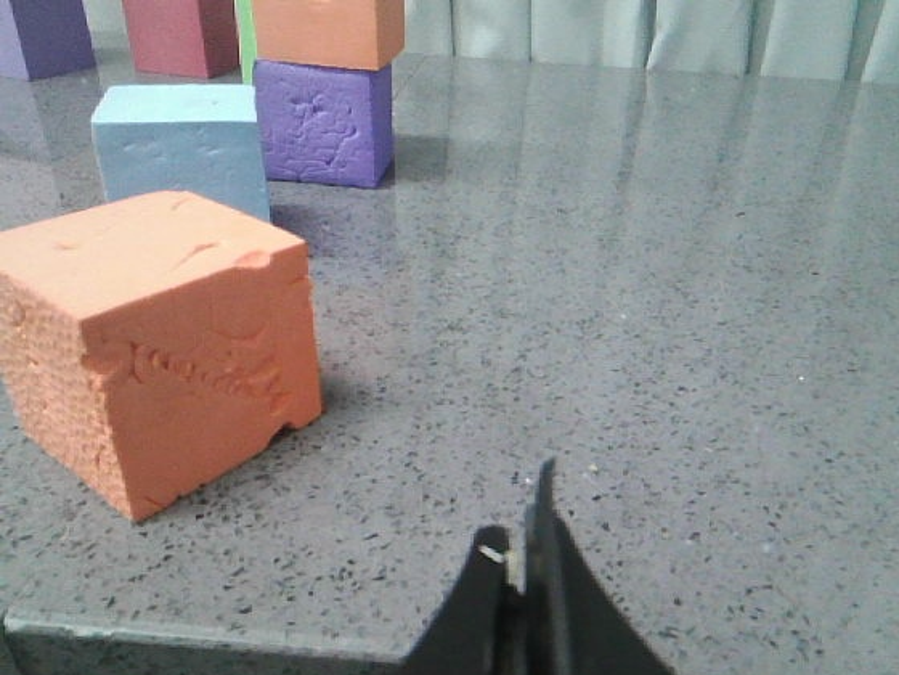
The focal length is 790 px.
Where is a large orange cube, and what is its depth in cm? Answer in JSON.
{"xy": [162, 344], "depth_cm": 19.2}
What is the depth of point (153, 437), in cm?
19.9
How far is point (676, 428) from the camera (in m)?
0.252
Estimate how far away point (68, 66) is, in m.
0.588
